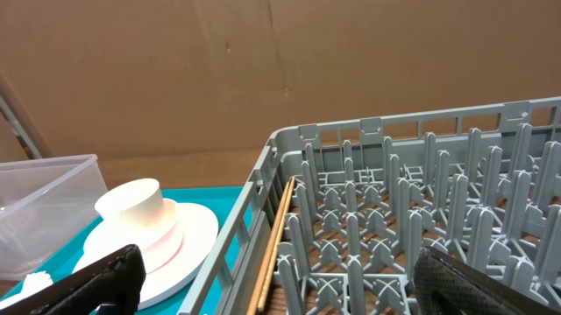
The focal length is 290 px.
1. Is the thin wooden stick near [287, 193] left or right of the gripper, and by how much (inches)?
The lateral move that lines the hand up with the thin wooden stick near [287, 193] is 0.5 inches right.
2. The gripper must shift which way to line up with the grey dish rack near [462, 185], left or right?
Relative to my fingers, the grey dish rack near [462, 185] is on my right.
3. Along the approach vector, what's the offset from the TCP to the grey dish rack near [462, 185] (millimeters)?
The forward offset of the grey dish rack near [462, 185] from the gripper's fingertips along the gripper's pointing direction is 166 millimeters.
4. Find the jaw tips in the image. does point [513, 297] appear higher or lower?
Point [513, 297] is lower in the image.
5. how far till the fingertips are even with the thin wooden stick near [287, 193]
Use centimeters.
Measured along the approach axis, the fingertips are short of the thin wooden stick near [287, 193] by 29.6 centimeters.
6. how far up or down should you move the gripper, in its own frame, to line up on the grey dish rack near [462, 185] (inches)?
The up/down move of the end effector in its own frame that lines it up with the grey dish rack near [462, 185] is 2.7 inches down.
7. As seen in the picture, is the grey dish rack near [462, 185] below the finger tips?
No.
